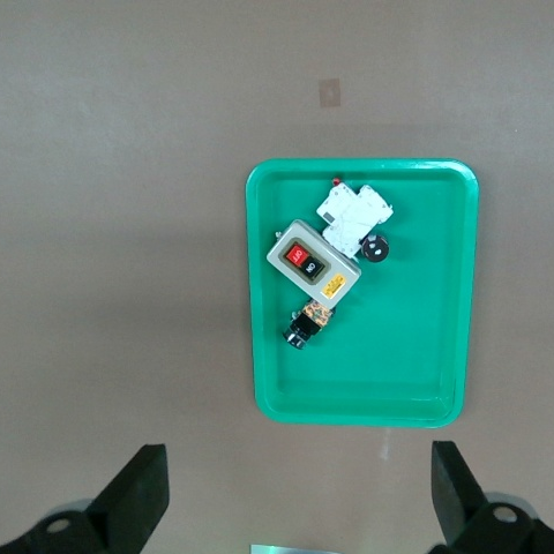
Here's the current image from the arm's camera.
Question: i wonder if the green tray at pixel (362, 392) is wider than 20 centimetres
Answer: yes

